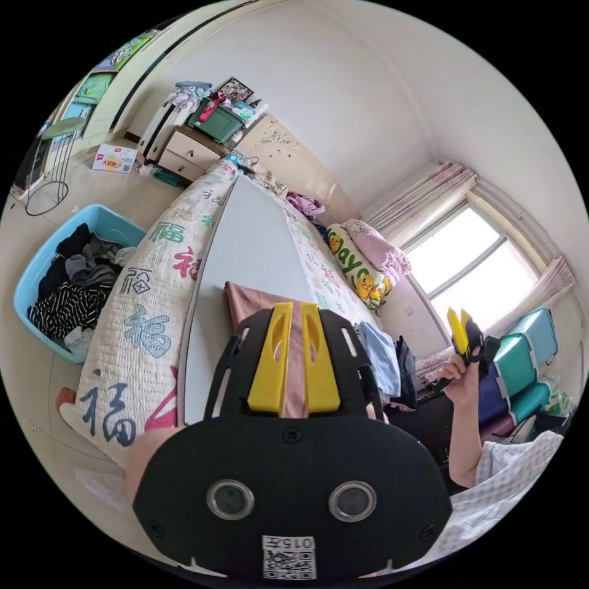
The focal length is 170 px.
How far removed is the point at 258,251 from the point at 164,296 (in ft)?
1.326

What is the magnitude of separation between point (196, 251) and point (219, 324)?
0.749 ft

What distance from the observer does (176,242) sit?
36.7cm

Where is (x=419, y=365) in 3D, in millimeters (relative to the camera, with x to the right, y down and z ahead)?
(1129, 599, 1273)

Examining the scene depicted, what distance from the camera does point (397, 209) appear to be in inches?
75.71

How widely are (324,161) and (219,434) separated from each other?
101.20 inches

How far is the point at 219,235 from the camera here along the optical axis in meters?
0.494

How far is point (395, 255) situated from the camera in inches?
53.43

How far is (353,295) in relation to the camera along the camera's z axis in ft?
4.748

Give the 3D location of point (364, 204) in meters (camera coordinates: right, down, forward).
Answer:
(1.103, -1.534, 2.392)

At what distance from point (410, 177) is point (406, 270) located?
74.13 inches

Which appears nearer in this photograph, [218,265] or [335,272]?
[218,265]

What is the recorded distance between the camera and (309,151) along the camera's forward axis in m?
1.623

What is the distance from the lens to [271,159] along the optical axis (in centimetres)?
154.4

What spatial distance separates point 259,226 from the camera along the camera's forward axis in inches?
30.20

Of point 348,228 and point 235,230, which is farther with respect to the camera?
point 348,228

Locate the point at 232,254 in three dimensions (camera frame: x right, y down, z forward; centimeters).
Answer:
(-19.1, -13.6, 48.5)

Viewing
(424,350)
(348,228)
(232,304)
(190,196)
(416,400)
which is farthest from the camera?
(348,228)

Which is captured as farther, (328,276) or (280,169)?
(280,169)

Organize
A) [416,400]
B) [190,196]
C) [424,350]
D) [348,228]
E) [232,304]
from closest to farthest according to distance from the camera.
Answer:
[232,304], [190,196], [416,400], [424,350], [348,228]

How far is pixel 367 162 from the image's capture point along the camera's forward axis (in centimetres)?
181.6

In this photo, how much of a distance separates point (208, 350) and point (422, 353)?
1.866 metres

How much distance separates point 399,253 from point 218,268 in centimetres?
151.8
